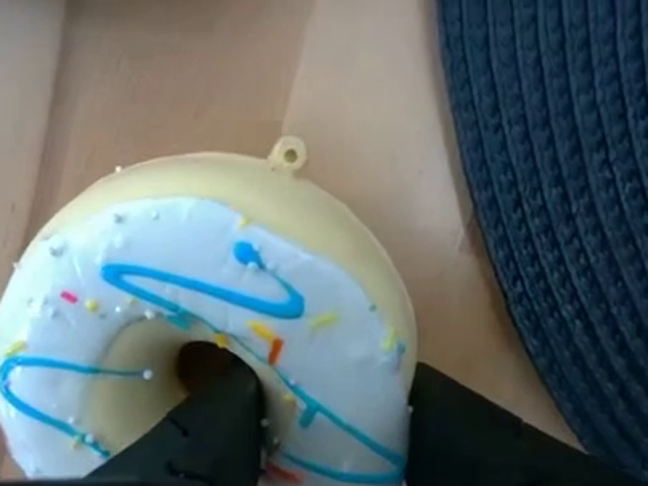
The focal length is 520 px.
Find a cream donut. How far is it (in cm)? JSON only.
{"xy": [205, 250], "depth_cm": 8.0}
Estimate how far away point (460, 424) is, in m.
0.074
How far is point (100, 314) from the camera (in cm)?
8.5
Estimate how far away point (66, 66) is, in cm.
10.9
